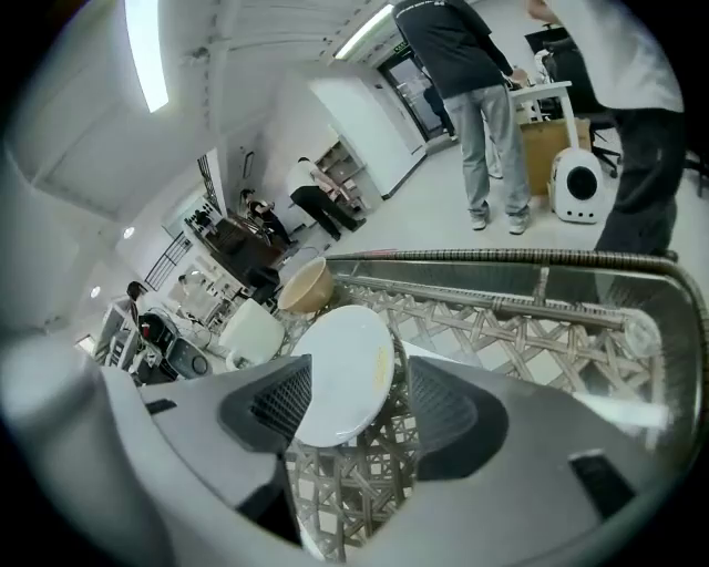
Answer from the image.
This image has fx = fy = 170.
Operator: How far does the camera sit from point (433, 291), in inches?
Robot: The depth is 7.0 in.
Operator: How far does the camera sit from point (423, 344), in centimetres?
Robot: Depth: 14.7 cm.
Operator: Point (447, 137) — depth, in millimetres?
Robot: About 3063 mm from the camera.
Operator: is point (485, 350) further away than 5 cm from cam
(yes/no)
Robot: Yes
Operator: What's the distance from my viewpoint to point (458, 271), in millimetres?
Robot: Roughly 167 mm.
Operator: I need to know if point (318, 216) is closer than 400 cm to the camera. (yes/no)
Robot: Yes
